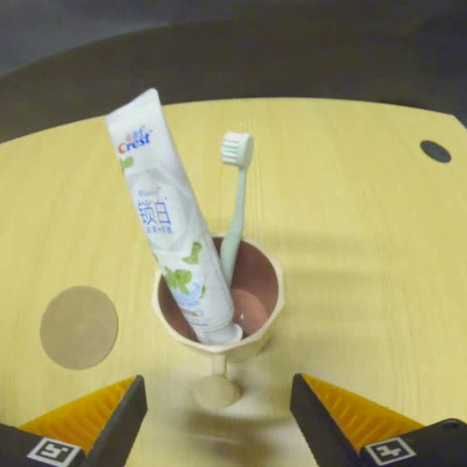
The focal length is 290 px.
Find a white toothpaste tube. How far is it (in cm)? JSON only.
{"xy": [170, 218], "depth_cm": 13.8}
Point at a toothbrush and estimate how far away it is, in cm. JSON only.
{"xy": [236, 143], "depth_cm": 14.3}
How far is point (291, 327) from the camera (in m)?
0.24
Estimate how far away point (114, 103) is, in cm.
40.8
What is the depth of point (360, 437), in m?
0.08
